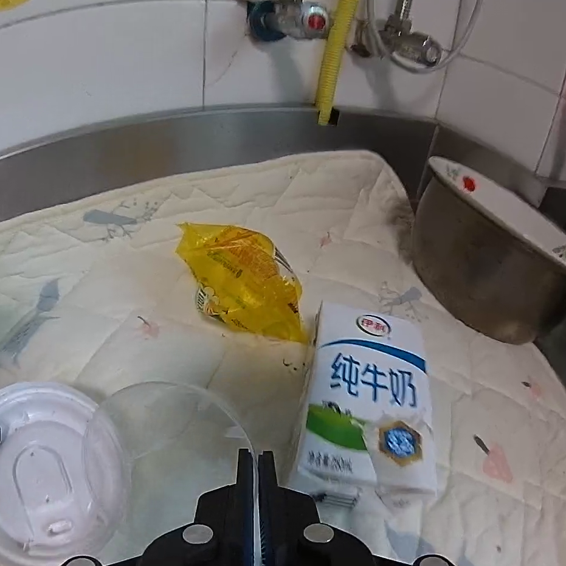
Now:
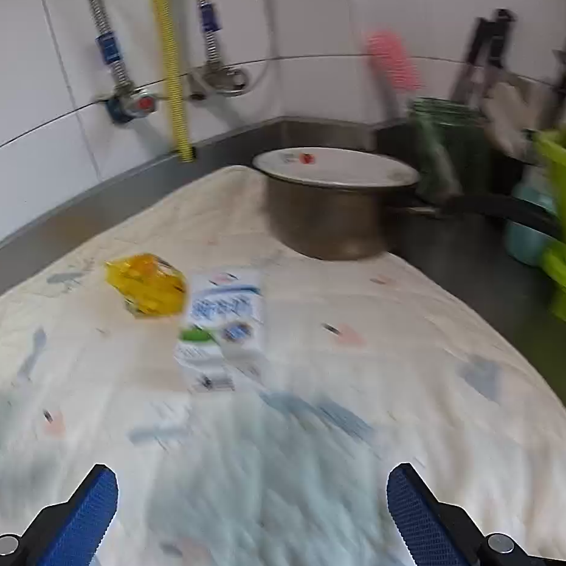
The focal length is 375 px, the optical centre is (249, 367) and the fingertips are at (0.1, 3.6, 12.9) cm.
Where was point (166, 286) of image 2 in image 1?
[272, 294]
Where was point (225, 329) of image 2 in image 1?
[383, 429]
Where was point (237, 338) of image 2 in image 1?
[400, 454]
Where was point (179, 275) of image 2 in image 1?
[297, 285]
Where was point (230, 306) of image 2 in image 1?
[385, 380]
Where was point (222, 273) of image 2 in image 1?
[371, 314]
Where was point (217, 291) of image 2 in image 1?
[368, 346]
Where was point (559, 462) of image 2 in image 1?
out of view
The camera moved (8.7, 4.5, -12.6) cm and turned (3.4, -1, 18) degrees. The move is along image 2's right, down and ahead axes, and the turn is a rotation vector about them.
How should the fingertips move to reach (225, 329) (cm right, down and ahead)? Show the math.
Match in image 1: (383, 429)
Lens distortion: small
Without the rotation = (383, 429) rotated by (-3.4, 1, -18) degrees = (408, 406)
Shift in x = 408 − 225 = 183 px
Pixels from centre = 408 − 249 = 159 px
Depth = (focal length × move right − pixels from centre × move ahead) / shift = (375 × 8.7 − 159 × (-12.6)) / 183 = (3262.5 − (-2003.4)) / 183 = 5265.9 / 183 = 28.8 cm
Right of the camera = (x − centre x) × depth / focal length = (225 − 249) × 28.8 / 375 = -1.8 cm
Down from the camera = (y − centre y) × depth / focal length = (329 − 367) × 28.8 / 375 = -2.9 cm
Offset = (right, down, depth) − fingertips = (-1.8, -2.9, 28.8) − (0.1, 3.6, 12.9) = (-1.9, -6.5, 15.9) cm
Is that point where the fingertips would close? no
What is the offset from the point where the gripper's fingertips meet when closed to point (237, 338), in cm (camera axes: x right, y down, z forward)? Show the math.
Match in image 1: (400, 454)
Lens distortion: significant, but it mostly cancels in the depth
Without the rotation = (400, 454) rotated by (-3.4, 1, -18) degrees = (433, 425)
Shift in x = 433 − 237 = 196 px
Pixels from centre = 433 − 249 = 184 px
Depth = (focal length × move right − pixels from centre × move ahead) / shift = (375 × 8.7 − 184 × (-12.6)) / 196 = (3262.5 − (-2318.4)) / 196 = 5580.9 / 196 = 28.5 cm
Right of the camera = (x − centre x) × depth / focal length = (237 − 249) × 28.5 / 375 = -0.9 cm
Down from the camera = (y − centre y) × depth / focal length = (338 − 367) × 28.5 / 375 = -2.2 cm
Offset = (right, down, depth) − fingertips = (-0.9, -2.2, 28.5) − (0.1, 3.6, 12.9) = (-1.0, -5.8, 15.6) cm
Is that point where the fingertips would close? no
